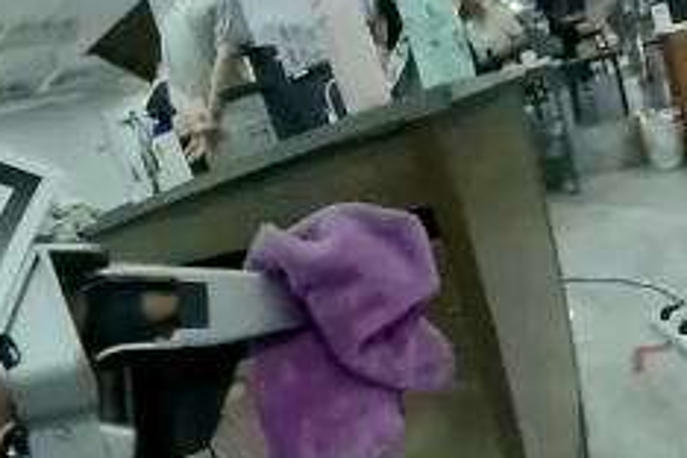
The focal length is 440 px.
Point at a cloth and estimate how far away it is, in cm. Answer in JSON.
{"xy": [347, 318], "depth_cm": 19.2}
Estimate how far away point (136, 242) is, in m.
0.40
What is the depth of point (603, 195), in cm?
221.8
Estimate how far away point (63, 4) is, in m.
3.41
